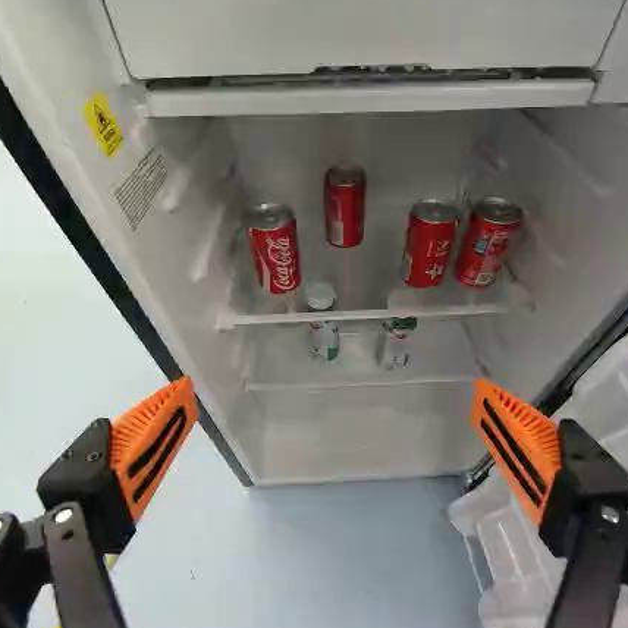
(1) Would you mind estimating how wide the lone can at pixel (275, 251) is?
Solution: The lone can at pixel (275, 251): about 55 millimeters.
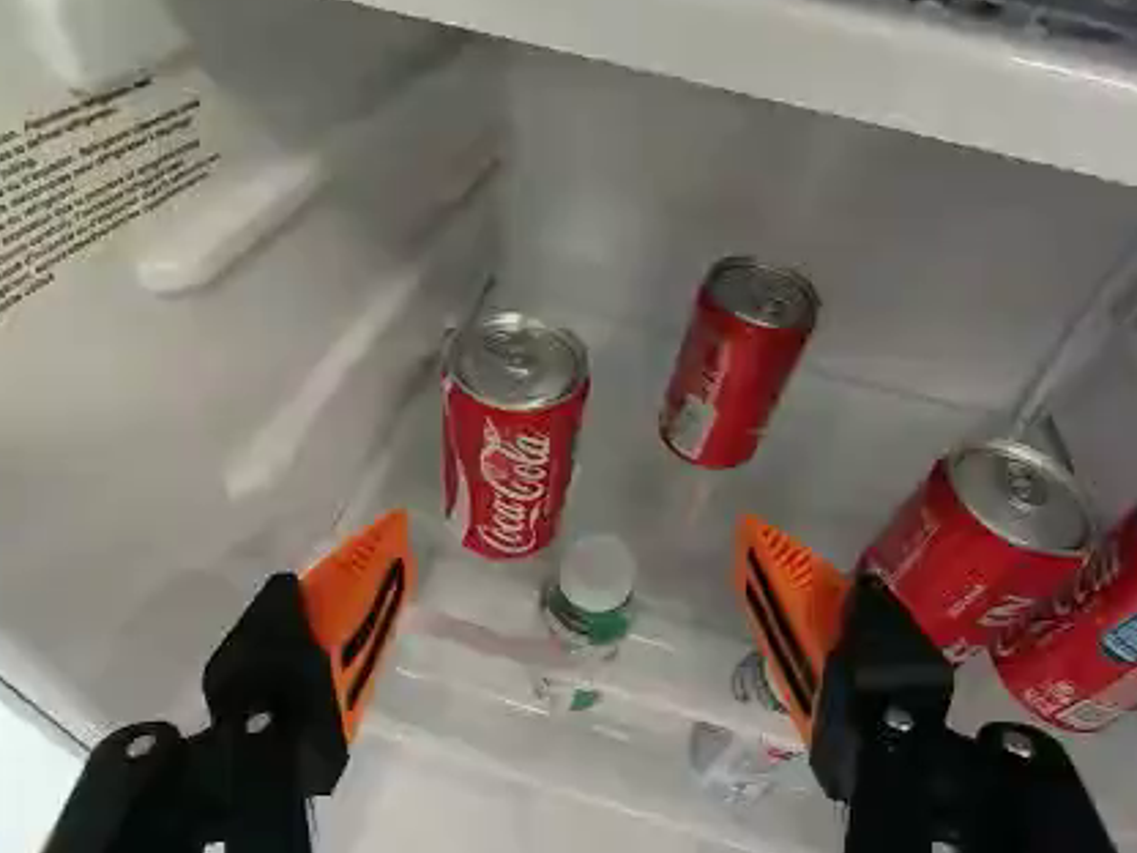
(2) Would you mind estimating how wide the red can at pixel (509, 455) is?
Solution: The red can at pixel (509, 455): about 53 millimeters.
